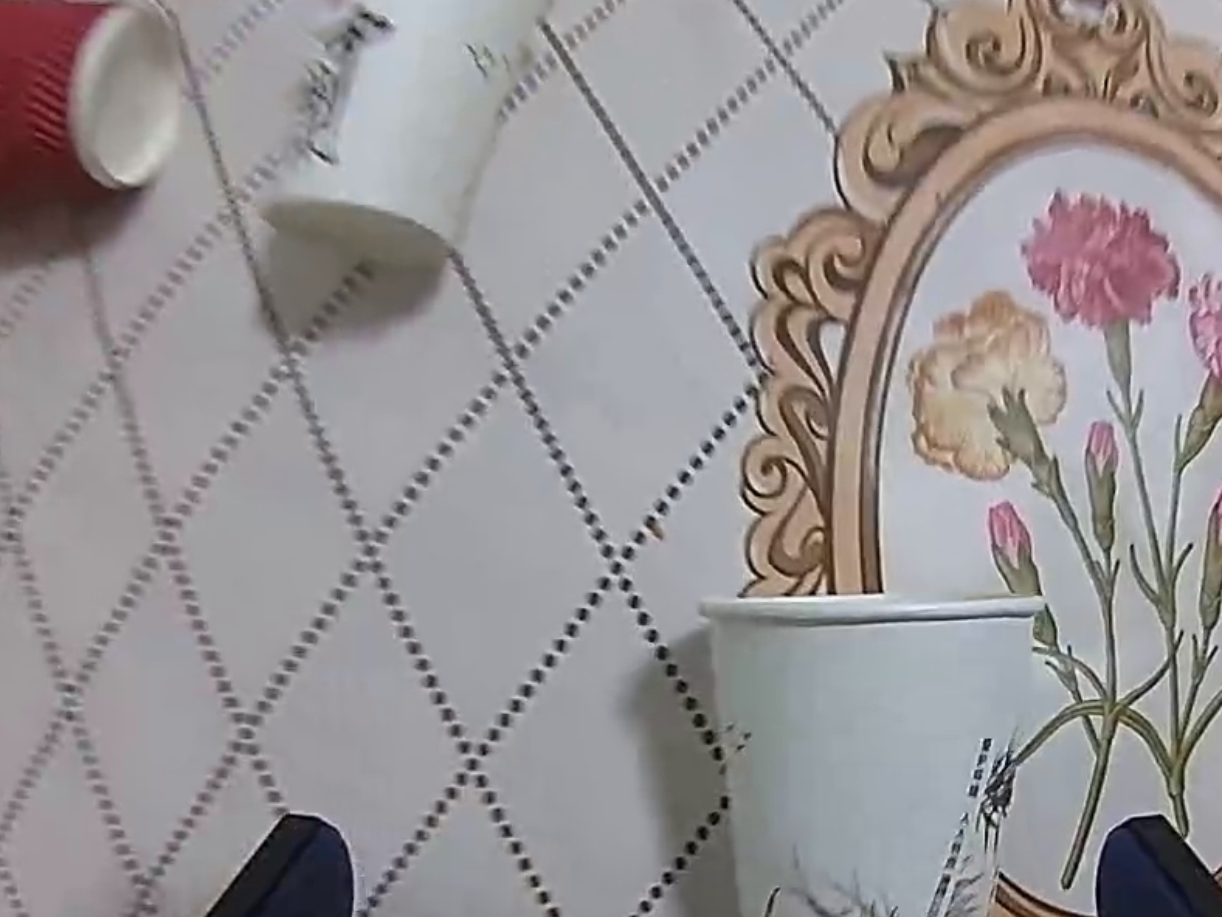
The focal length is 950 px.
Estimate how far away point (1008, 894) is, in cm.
22.7
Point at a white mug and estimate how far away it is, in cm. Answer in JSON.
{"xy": [422, 5], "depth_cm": 20.2}
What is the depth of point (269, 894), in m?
0.09
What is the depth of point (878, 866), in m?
0.17
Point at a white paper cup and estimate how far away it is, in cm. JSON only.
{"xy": [870, 719], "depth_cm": 17.1}
